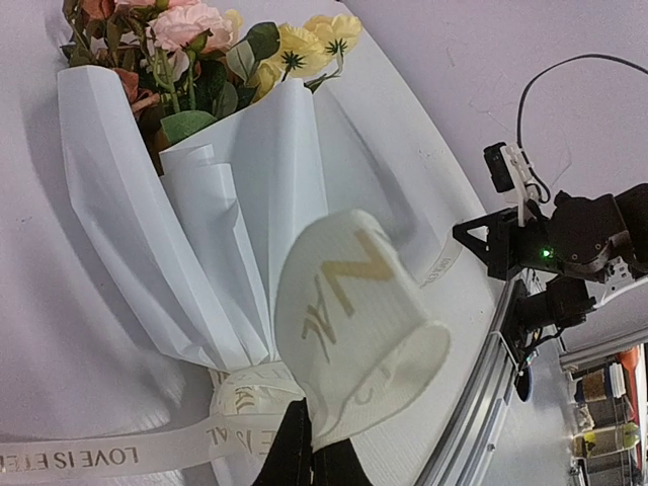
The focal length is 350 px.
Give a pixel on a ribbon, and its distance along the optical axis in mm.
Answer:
(354, 305), 65 mm

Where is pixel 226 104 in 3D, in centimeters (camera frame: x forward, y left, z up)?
(21.6, 6.0, 8.9)

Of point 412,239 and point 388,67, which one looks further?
point 388,67

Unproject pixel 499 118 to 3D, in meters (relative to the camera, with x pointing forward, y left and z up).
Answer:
(0.610, -0.377, 0.241)

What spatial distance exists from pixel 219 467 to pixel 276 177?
0.576 feet

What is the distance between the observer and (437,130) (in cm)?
69.8

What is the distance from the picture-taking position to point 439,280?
43.2cm

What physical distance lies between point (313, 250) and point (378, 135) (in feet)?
1.449

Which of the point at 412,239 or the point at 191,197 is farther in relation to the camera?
the point at 412,239

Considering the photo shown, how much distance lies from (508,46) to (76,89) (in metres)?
0.718

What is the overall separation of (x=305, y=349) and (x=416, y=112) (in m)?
0.650

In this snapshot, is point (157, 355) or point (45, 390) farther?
point (157, 355)

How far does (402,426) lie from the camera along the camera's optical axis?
29.1cm

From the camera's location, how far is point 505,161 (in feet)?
1.067

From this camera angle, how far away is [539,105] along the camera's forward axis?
54.9cm

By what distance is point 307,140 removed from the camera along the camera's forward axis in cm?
17.9

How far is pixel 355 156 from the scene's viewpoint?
419 mm

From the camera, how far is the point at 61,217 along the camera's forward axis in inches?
7.09
